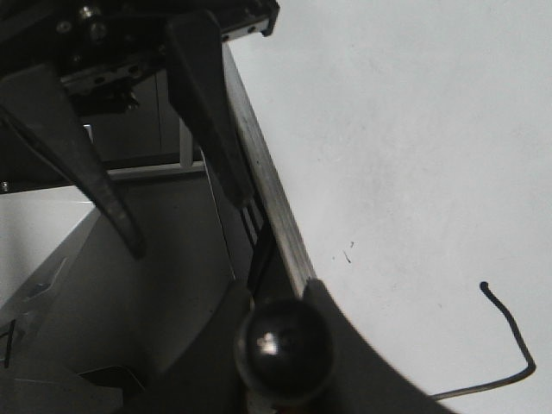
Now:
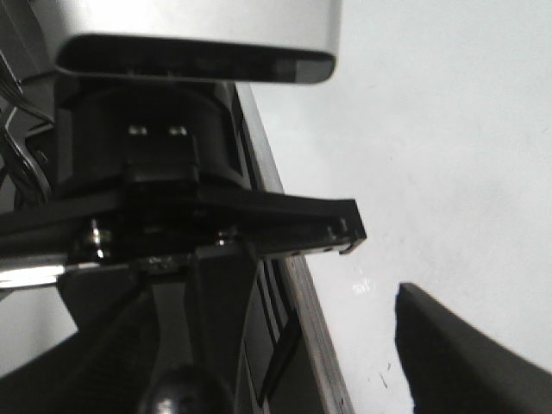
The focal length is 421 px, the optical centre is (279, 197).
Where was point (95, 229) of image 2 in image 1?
moved
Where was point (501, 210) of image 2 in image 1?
[460, 87]
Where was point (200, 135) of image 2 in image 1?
moved
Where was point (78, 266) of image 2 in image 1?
moved
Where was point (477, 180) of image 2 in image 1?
[438, 58]
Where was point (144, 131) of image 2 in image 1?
moved
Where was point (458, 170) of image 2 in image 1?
[420, 50]
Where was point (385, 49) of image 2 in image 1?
out of view
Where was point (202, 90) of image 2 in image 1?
out of view
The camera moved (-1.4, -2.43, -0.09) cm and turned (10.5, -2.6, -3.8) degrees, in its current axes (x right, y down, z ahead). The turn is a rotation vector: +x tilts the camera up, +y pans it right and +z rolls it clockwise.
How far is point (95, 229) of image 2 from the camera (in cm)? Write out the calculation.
In image 1: it moved, so can't triangulate
Depth ≈ 12.7 cm
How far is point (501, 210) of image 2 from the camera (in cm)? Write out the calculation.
In image 1: (460, 87)
Lens distortion: small
With the camera's turn undone = (460, 87) rotated by (-10.5, 2.6, 3.8) degrees = (482, 178)
Disparity in y = 178 - 210 = -32 px
Pixels from centre = 178 - 197 = -19 px
Depth = (focal length × move down - pixels from centre × move ahead) / disparity = (421 × (-2.43) - (-19) × (-0.09)) / (-32) = (-1023.03 - 1.71) / (-32) = -1024.74 / (-32) = 32.0 cm
